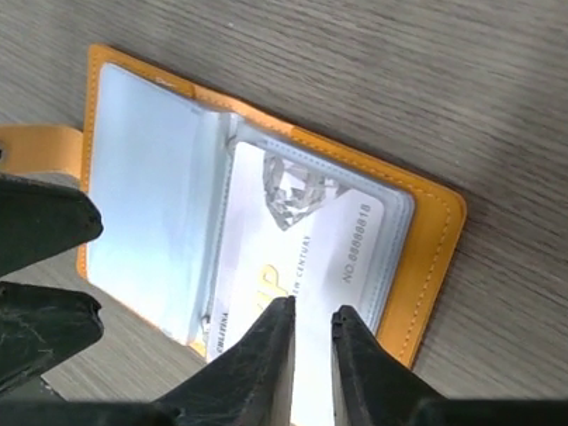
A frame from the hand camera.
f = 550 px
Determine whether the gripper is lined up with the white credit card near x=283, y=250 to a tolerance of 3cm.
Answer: Yes.
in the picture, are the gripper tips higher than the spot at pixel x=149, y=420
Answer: Yes.
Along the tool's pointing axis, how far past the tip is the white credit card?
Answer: Approx. 2.8cm.
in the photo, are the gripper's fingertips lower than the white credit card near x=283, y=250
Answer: Yes.
